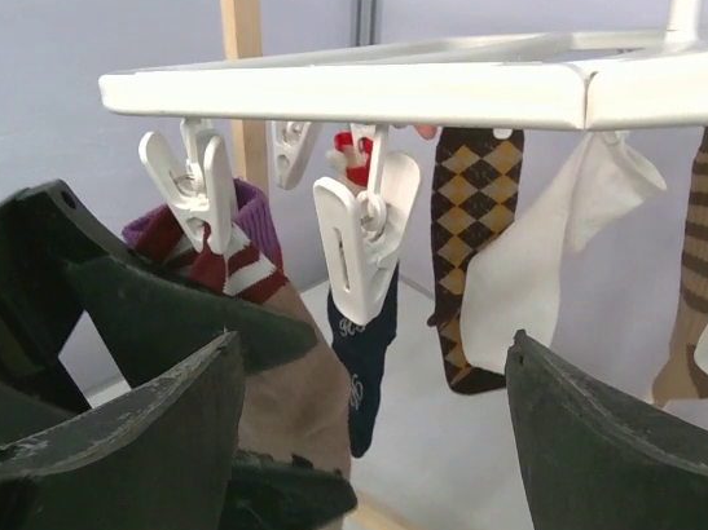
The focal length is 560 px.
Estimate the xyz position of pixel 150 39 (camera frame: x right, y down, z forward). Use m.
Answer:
(-0.222, -0.247, 0.625)

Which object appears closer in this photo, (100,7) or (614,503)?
(614,503)

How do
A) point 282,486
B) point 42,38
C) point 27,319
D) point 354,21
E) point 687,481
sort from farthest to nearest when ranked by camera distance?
point 354,21 → point 42,38 → point 27,319 → point 282,486 → point 687,481

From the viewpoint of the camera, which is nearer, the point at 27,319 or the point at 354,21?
the point at 27,319

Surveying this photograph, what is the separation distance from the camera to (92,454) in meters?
0.074

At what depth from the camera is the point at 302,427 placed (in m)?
0.251

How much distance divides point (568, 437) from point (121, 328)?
166 mm

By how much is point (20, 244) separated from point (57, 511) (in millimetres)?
144

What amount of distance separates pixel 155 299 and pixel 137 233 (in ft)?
0.094

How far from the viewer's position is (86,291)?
0.653 ft

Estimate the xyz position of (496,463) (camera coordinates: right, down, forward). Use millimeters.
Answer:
(162, 226, 616)

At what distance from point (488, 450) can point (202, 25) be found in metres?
0.592

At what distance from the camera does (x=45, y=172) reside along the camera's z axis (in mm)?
619

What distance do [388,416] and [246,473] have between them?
1.814 ft

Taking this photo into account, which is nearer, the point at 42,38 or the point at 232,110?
the point at 232,110

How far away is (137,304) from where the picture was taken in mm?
204

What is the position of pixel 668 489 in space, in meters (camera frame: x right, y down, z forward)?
(0.038, 0.027, 0.063)

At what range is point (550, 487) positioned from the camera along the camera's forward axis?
0.106m

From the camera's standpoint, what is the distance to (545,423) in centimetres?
11.0

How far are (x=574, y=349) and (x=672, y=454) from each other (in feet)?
2.307

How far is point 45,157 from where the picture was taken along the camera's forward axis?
0.611 metres

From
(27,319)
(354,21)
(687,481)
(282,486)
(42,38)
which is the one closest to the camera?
(687,481)

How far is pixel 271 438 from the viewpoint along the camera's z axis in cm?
24.7
